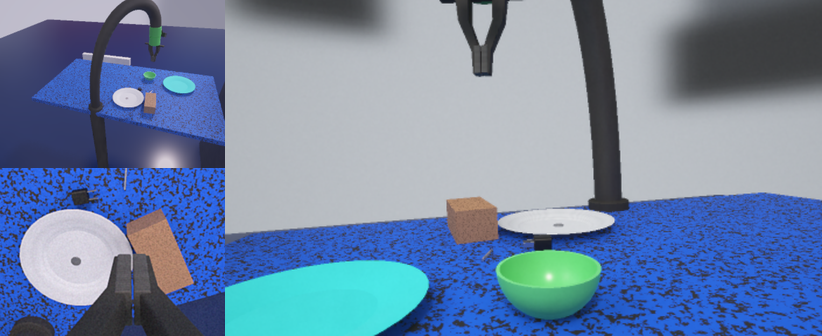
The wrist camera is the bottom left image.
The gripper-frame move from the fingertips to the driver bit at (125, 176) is 7 mm left, 13 mm up and 239 mm forward.
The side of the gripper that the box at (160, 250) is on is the right.
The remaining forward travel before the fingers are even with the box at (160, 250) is 192 mm.
